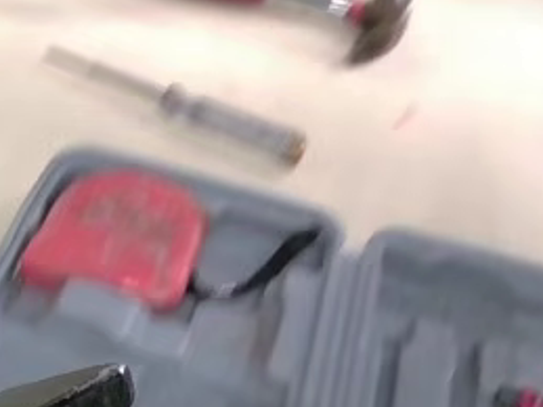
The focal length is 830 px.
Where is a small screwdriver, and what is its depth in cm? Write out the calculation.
Location: (202, 112)
Edges: (47, 50), (302, 151)
Apparent size = √((302 − 47)² + (151 − 50)²) = 274 px
Actual size ≈ 13.3 cm
Distance = focal length × actual size ÷ apparent size = 830 × 13.3 ÷ 274 = 40.3 cm
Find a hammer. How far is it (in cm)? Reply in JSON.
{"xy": [378, 17], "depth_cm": 43.6}
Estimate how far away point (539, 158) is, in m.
0.416
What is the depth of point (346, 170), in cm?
37.9
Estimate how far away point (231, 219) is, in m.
0.336
